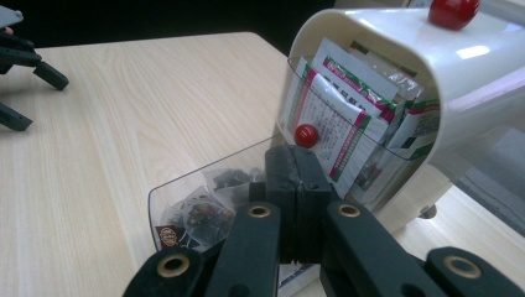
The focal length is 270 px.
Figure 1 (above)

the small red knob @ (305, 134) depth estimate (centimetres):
18
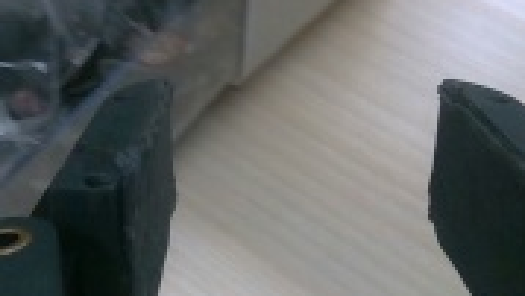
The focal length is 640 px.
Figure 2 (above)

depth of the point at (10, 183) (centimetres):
17
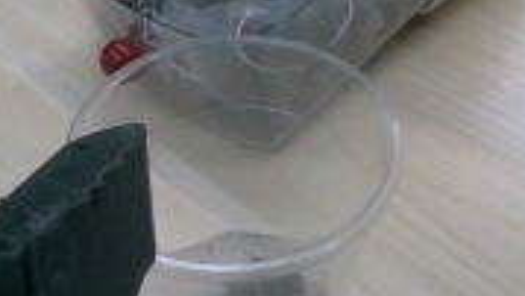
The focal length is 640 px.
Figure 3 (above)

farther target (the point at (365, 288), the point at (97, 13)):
point at (97, 13)
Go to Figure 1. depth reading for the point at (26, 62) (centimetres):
36
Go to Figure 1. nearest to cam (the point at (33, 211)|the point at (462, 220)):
point at (33, 211)
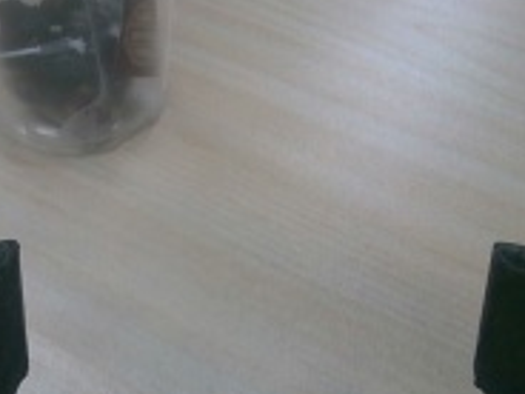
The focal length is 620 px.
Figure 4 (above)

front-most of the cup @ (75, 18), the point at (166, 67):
cup @ (75, 18)
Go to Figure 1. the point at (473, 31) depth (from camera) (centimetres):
17
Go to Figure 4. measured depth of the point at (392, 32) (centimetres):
21
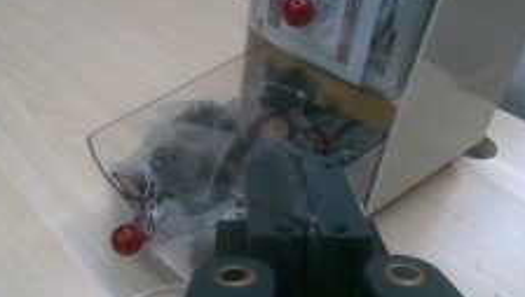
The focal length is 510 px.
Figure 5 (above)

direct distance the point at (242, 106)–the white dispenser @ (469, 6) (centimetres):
14
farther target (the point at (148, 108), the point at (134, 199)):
point at (148, 108)
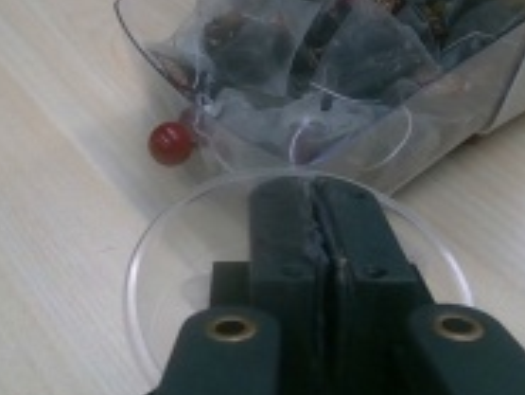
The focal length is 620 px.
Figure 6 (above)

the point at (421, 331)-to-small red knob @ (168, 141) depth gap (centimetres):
16
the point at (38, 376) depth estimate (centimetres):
20
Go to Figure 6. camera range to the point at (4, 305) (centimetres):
22
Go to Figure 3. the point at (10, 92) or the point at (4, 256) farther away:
point at (10, 92)
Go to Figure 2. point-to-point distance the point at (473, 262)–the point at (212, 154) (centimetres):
17
